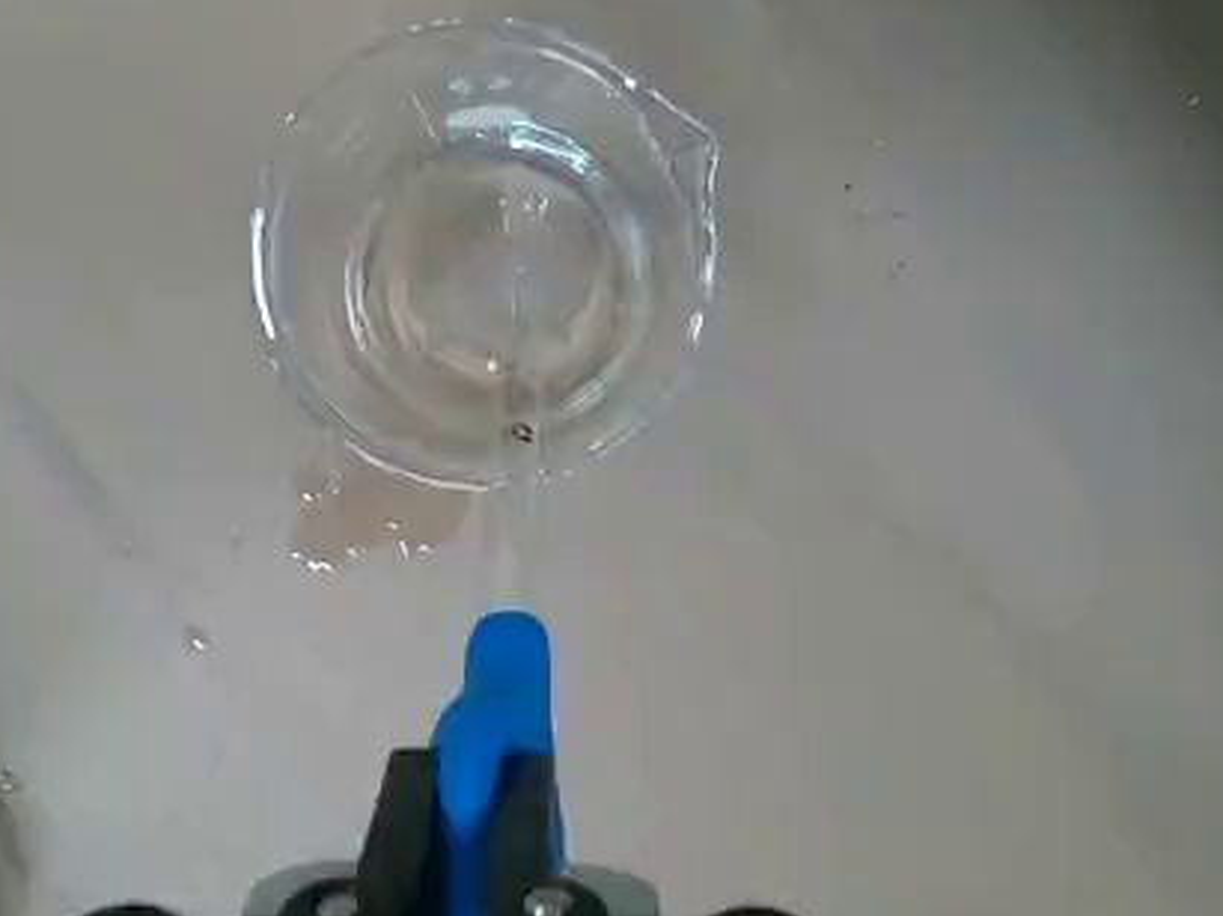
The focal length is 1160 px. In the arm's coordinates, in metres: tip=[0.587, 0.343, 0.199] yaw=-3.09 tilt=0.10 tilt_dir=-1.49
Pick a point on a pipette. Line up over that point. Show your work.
Pipette: at (516, 536)
Spot straight below the gripper: (516, 575)
Error right in the image: about 0.000 m
Error up in the image: about 0.011 m
Image right, in the arm's axes = (cos(yaw), sin(yaw)) = (cos(-3.09), sin(-3.09)) = (-0.999, -0.052)
Image up, in the arm's axes = (-sin(yaw), cos(yaw)) = (0.052, -0.999)
Move = error right * image right + error up * image up = 0.000 * (-0.999, -0.052) + 0.011 * (0.052, -0.999) = (0.001, -0.011) m
Goal = tip + move = (0.587, 0.343) + (0.001, -0.011) = (0.588, 0.332) m
Distance to move = sqrt(0.001^2 + (-0.011)^2) = 0.011 m
Lined up to begin with (within 0.02 m)? 0.011 < 0.02, so yes
